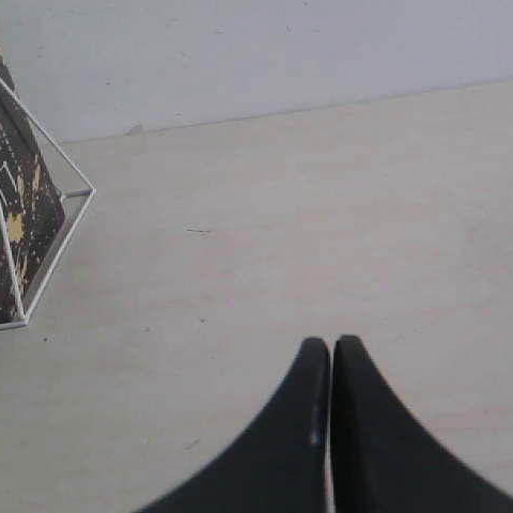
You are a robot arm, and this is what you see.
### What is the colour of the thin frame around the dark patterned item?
White.

### Lateral offset direction of the rack seen at column 43, row 231 relative to the TCP: left or right?
left

### Distance the end effector must still advance to draw even with the rack seen at column 43, row 231?
approximately 0.333 metres

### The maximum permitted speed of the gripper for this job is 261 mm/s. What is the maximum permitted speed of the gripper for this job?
261 mm/s.

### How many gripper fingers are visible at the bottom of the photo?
Two gripper fingers are visible.

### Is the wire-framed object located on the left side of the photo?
Yes, the wire-framed object is on the left side.

